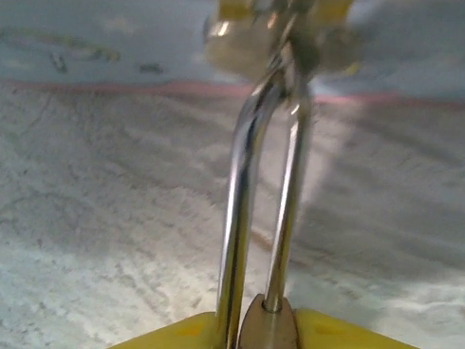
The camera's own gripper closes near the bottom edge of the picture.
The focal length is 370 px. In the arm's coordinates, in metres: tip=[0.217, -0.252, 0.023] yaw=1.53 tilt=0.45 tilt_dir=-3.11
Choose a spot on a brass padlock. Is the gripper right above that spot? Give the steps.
Brass padlock: at (269, 339)
Going straight down, the gripper lands at: (254, 332)
Gap right in the picture ≈ 0.004 m
Gap up in the picture ≈ 0.002 m
Picture right, in the arm's axes = (cos(yaw), sin(yaw)) = (cos(1.53), sin(1.53)) = (0.041, 0.999)
Picture up, in the arm's axes = (-sin(yaw), cos(yaw)) = (-0.999, 0.041)
Move = gap right · picture right + gap up · picture up = 0.004 · (0.041, 0.999) + 0.002 · (-0.999, 0.041) = (-0.002, 0.004) m
Target = tip + move = (0.217, -0.252) + (-0.002, 0.004) = (0.215, -0.248) m
Distance to move = √((-0.002)² + 0.004²) = 0.004 m
Lined up (within 0.02 m)? 0.004 < 0.02, so yes
